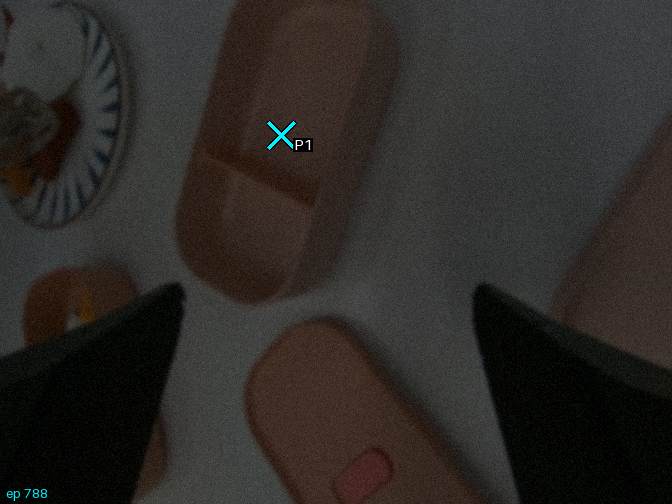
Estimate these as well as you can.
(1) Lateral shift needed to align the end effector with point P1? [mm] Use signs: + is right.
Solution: -31
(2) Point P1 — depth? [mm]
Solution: 311
